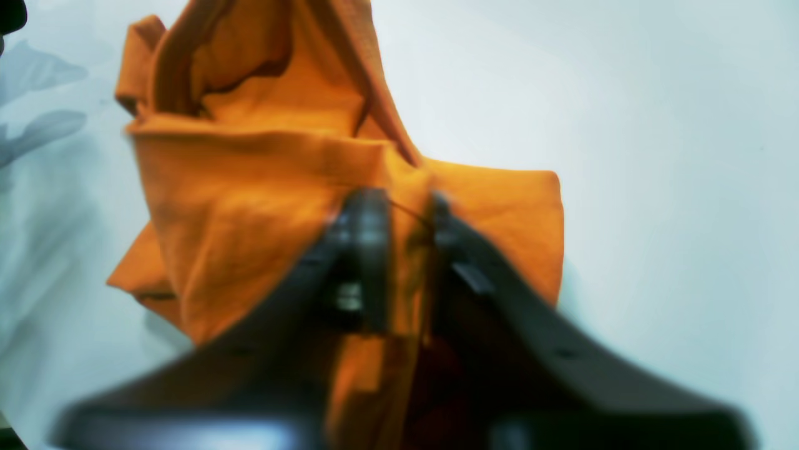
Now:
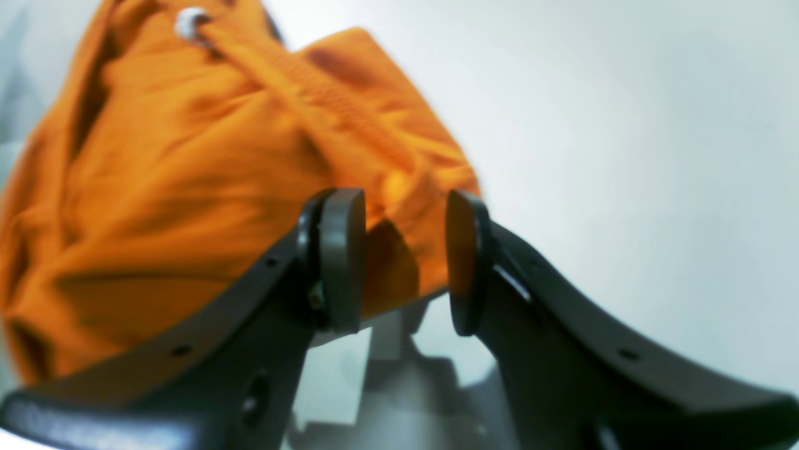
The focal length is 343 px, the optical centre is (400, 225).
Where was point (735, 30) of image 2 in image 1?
[737, 87]
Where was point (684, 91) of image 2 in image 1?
[711, 121]
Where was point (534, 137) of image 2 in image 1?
[621, 142]
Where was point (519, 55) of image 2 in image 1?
[607, 85]
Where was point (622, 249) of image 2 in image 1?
[682, 220]
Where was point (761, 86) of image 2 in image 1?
[754, 123]
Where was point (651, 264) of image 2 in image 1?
[701, 230]
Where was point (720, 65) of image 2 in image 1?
[730, 108]
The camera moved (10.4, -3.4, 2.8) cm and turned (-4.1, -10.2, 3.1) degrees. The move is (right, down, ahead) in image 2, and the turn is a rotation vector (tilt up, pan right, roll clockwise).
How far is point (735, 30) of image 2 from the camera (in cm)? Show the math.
Same point in image 1: (737, 87)
Lens distortion: too large to triangulate
Depth by eye ≈ 13.3 cm
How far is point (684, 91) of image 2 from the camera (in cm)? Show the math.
Same point in image 1: (711, 121)
Lens distortion: small
With the camera's turn undone = (711, 121) rotated by (4.1, 10.2, -3.1) degrees = (850, 44)
Disparity in x = 850 − 684 = 166 px
Pixels from centre = 850 − 400 = 450 px
Depth = (focal length × move right − pixels from centre × move ahead) ÷ disparity = (343 × 10.4 − 450 × 2.8) ÷ 166 = (3567.2 − 1260) ÷ 166 = 2307.2 ÷ 166 = 13.9 cm
